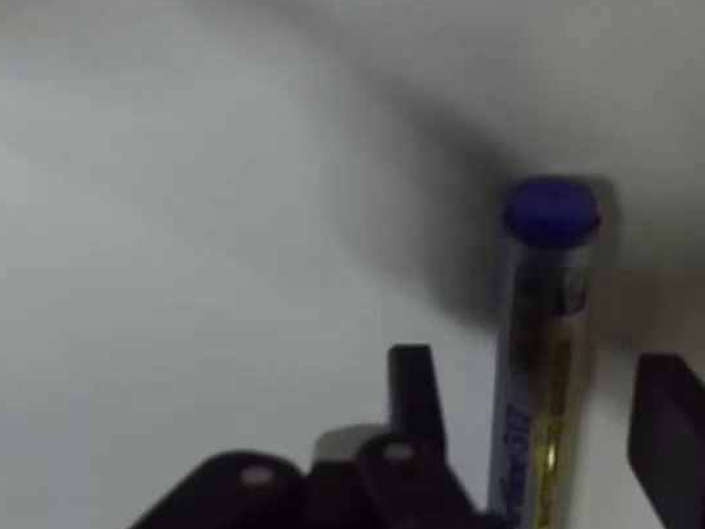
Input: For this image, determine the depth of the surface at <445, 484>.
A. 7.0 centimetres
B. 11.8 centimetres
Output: B
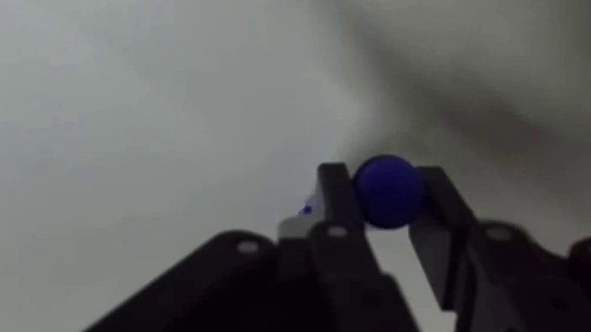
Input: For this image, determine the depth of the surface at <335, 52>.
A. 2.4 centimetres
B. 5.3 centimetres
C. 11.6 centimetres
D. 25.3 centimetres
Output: D
